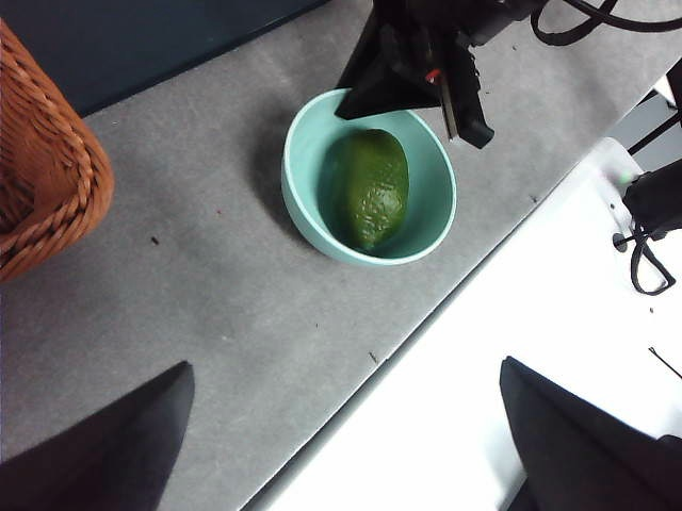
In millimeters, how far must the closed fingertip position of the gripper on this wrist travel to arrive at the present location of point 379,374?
210

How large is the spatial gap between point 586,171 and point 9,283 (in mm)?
479

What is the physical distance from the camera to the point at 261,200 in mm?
325

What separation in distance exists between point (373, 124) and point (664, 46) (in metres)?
0.502

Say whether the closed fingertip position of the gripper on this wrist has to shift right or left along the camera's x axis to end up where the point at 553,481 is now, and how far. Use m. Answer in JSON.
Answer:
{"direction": "right", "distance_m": 0.040}

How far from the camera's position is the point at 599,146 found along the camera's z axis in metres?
0.500

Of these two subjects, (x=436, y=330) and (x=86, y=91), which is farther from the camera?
(x=436, y=330)

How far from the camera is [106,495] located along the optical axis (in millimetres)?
85

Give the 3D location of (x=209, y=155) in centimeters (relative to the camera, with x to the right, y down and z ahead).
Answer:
(-9.2, -6.6, 31.8)

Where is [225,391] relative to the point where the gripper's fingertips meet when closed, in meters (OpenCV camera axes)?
(-0.073, 0.049, 0.159)

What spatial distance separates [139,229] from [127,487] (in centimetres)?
21.9

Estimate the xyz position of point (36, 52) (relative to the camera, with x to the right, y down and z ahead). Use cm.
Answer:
(-18.6, -12.2, 28.9)

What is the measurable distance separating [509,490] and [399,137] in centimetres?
26.0

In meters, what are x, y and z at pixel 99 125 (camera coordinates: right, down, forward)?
(-0.151, -0.079, 0.294)

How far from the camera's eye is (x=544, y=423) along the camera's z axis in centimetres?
9.8

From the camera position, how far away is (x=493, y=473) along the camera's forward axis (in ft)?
1.118

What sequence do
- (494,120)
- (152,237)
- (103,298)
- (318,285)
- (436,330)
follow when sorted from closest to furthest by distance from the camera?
(103,298), (152,237), (318,285), (436,330), (494,120)

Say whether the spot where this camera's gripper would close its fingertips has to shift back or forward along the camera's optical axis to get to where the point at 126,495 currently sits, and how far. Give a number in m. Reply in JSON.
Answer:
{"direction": "back", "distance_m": 0.031}

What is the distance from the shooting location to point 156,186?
11.73 inches

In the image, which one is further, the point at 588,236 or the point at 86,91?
the point at 588,236

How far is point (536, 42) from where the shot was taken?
1.648 feet

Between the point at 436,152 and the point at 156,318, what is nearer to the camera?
the point at 156,318

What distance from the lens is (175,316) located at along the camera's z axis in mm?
281

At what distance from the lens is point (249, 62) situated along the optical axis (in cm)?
35.2

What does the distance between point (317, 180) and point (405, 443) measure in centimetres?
18.8

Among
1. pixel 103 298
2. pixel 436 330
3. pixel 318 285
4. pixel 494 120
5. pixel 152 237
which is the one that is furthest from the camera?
pixel 494 120

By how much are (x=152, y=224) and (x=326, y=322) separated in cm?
12.4
